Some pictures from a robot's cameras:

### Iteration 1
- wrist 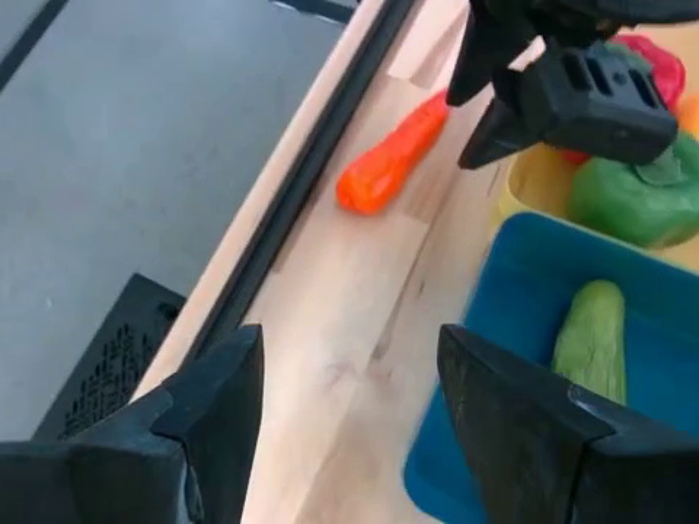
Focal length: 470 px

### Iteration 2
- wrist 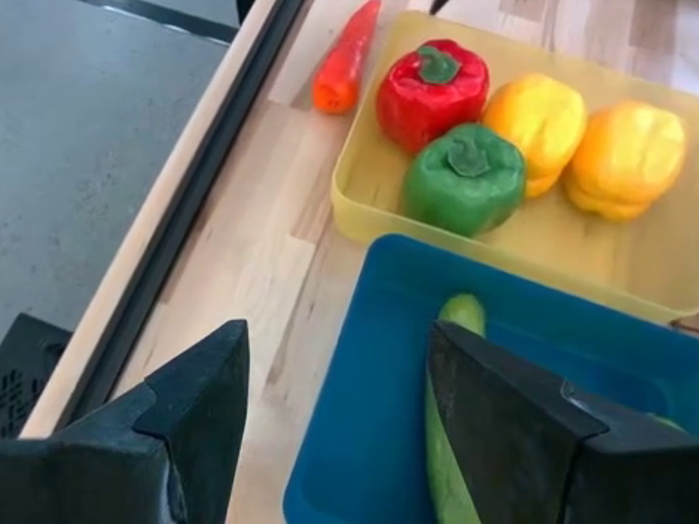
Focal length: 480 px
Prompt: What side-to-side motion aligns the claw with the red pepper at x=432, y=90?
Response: 9.0 cm right

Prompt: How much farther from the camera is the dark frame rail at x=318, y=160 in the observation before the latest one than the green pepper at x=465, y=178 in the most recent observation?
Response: 4.9 cm

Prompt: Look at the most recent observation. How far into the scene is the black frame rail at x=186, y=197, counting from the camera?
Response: about 37.6 cm

